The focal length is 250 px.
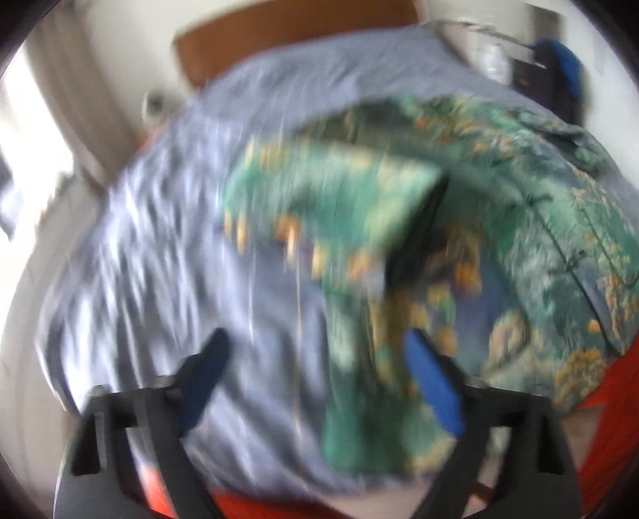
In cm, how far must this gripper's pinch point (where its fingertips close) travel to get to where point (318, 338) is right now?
9.9

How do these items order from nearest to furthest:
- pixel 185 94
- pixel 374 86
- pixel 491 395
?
pixel 491 395
pixel 374 86
pixel 185 94

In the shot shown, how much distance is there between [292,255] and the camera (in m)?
0.274

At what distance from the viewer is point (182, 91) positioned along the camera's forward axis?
4.802ft

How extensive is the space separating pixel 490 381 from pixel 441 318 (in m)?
0.071

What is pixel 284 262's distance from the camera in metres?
0.271

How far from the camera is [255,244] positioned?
29.3cm

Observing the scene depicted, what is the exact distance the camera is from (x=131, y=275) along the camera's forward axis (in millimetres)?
324

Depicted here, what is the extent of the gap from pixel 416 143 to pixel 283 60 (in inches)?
50.39

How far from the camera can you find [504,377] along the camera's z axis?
0.140 metres

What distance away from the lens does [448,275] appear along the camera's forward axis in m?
0.202

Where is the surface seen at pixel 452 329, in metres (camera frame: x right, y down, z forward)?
(0.111, 0.054, 0.177)

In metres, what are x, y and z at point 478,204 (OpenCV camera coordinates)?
(0.188, -0.069, 0.237)

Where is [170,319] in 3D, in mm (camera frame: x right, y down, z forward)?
(-190, 72, 274)

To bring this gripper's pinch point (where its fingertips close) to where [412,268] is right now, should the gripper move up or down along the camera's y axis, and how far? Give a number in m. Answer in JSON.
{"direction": "up", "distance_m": 0.031}

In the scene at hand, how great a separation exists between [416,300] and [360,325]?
0.054 m

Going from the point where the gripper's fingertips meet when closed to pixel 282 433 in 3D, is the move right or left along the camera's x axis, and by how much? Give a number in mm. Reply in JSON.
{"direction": "left", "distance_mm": 30}

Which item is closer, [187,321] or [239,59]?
[187,321]

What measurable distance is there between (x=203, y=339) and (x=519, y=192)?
43.5cm

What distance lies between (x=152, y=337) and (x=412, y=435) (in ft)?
0.999

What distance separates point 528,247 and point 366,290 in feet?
0.622

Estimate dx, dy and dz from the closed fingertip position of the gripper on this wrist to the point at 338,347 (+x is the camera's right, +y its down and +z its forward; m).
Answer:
(0.016, 0.029, 0.051)

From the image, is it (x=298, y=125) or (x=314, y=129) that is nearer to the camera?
(x=314, y=129)

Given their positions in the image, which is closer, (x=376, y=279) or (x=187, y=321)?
(x=376, y=279)

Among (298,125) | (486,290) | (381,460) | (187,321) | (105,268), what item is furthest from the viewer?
(298,125)

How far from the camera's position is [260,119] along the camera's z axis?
1.901 feet

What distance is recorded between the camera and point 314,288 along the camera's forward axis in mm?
250
